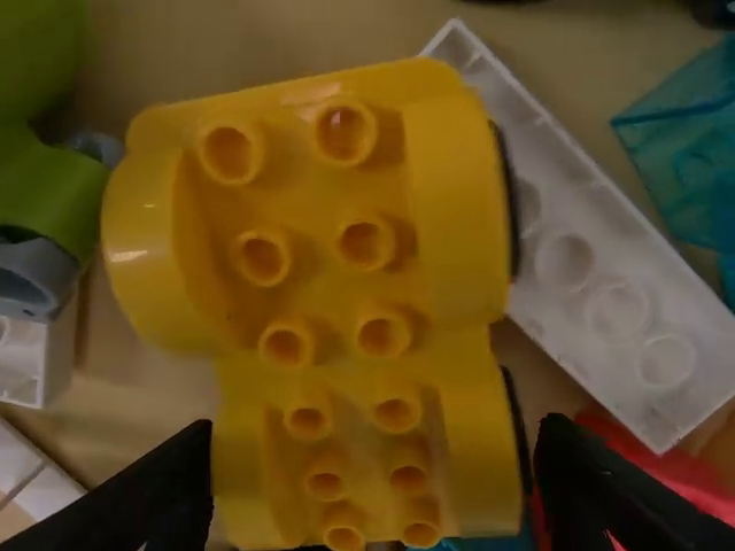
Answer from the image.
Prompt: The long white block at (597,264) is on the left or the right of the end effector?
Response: right

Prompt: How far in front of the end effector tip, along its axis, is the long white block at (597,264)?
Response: approximately 1.5 centimeters

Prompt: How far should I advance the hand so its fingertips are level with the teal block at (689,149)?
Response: approximately 1.9 centimeters

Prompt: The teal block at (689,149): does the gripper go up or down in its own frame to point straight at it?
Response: up

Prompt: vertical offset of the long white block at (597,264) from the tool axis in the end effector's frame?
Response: 3.5 centimeters up

